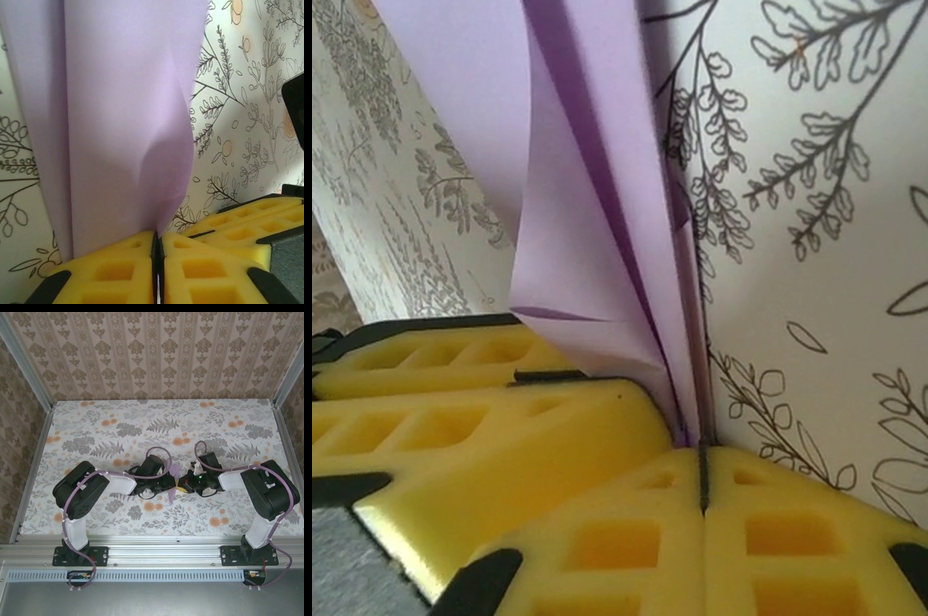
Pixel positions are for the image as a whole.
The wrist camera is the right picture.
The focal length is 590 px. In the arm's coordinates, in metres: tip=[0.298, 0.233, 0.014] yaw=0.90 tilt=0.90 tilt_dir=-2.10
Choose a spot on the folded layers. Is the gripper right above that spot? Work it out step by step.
Folded layers: at (572, 116)
Spot straight below the gripper: (724, 463)
Error right in the image ≈ -0.022 m
Error up in the image ≈ 0.054 m
Image right, in the arm's axes = (cos(yaw), sin(yaw)) = (cos(0.90), sin(0.90)) = (0.622, 0.783)
Image up, in the arm's axes = (-sin(yaw), cos(yaw)) = (-0.783, 0.622)
Move = error right × image right + error up × image up = -0.022 × (0.622, 0.783) + 0.054 × (-0.783, 0.622) = (-0.056, 0.016) m
Target = tip + move = (0.298, 0.233) + (-0.056, 0.016) = (0.242, 0.249) m
Length of the move = √((-0.056)² + 0.016²) = 0.058 m
Lined up (within 0.02 m)? 0.058 ≥ 0.02, so no
